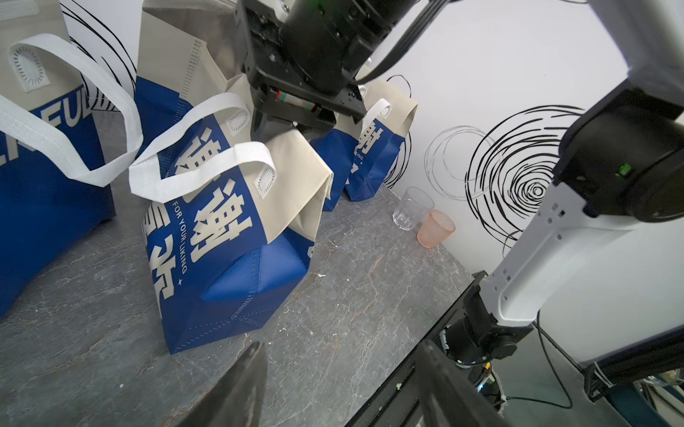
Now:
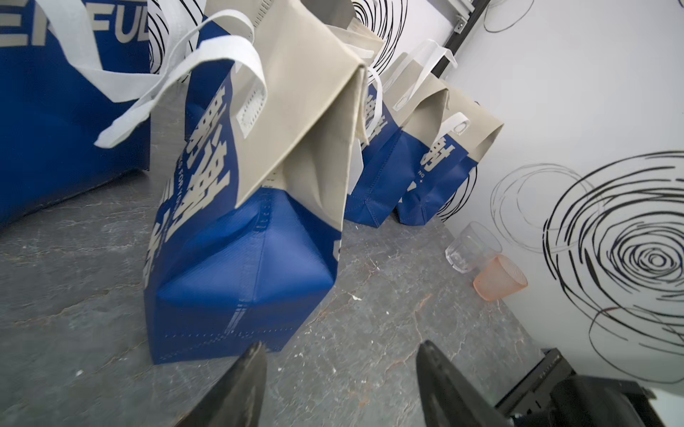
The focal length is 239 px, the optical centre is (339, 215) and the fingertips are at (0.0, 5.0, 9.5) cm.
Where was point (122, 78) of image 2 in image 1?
[105, 169]
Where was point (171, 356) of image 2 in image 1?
[185, 345]
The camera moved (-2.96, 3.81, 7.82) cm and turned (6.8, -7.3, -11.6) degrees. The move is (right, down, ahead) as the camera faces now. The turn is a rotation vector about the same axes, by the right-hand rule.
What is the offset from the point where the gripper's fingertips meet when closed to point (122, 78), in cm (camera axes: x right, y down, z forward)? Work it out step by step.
Same point in image 1: (105, 169)
Lens distortion: small
Without the rotation = (105, 169) rotated by (-6.8, 7.3, 11.6) degrees = (172, 164)
Disparity in y = 164 - 78 = 86 px
Pixels from centre = 164 - 215 = -51 px
Depth = (focal length * move down - pixels from centre * move ahead) / disparity = (239 * 3.81 - (-51) * 7.82) / 86 = (910.59 - (-398.82)) / 86 = 1309.41 / 86 = 15.2 cm
Right of the camera ~ -13.8 cm
Down from the camera ~ -8.2 cm
Offset = (right, down, depth) - fingertips = (-13.8, -8.2, 15.2) - (0.0, 5.0, 9.5) = (-13.8, -13.2, 5.7) cm
Would the fingertips close on that exact spot? no
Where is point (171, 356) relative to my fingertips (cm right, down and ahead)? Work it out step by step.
Same point in image 1: (185, 345)
Lens distortion: small, but non-square pixels can throw off triangulation
Depth ~ 20.2 cm
Right of the camera ~ -14.2 cm
Down from the camera ~ 11.2 cm
Offset = (right, down, depth) - fingertips = (-14.2, 11.2, 20.2) - (0.0, 5.0, 9.5) = (-14.2, 6.2, 10.7) cm
Would the fingertips close on that exact spot? no
